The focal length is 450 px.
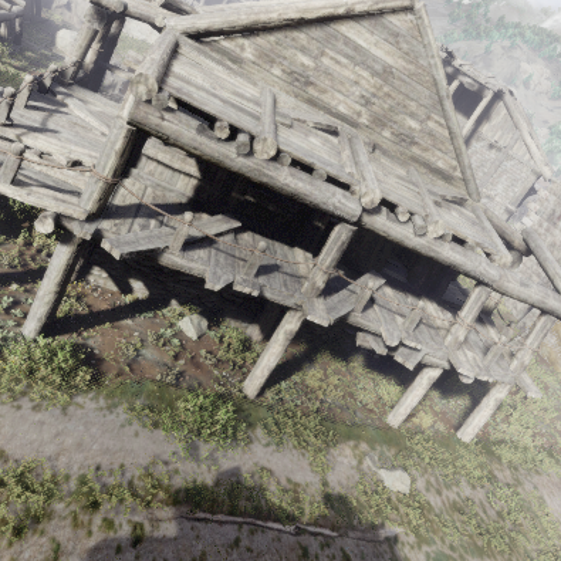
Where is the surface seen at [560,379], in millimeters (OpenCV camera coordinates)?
(12514, 4392, 19592)

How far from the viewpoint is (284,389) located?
1161 cm

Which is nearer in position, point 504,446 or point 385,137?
point 385,137

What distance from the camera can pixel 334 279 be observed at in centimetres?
1122

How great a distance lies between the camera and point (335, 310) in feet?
31.9

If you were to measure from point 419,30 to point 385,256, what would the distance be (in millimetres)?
5548

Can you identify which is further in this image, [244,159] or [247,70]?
[247,70]

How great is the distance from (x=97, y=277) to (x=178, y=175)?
10.7 feet

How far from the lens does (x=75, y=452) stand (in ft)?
25.3

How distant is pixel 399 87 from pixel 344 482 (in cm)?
888

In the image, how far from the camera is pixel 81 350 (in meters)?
9.62

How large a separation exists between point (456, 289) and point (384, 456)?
6852 millimetres

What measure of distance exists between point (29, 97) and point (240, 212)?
17.8ft

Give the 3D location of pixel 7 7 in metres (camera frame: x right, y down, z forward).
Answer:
(-15.98, -16.18, 27.36)

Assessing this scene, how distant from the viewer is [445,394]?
1511 centimetres

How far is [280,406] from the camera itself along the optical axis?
1080 centimetres

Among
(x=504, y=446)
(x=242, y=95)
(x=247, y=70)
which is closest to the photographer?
(x=242, y=95)

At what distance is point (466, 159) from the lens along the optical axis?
11.2 meters

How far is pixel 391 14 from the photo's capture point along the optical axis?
931cm

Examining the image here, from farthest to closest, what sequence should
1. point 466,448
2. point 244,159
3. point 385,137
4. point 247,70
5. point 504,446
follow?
point 504,446
point 466,448
point 385,137
point 247,70
point 244,159

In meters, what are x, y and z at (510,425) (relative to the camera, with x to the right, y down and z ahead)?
(7.69, 4.78, 14.81)

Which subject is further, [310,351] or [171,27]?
[310,351]

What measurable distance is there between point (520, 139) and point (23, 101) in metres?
28.7
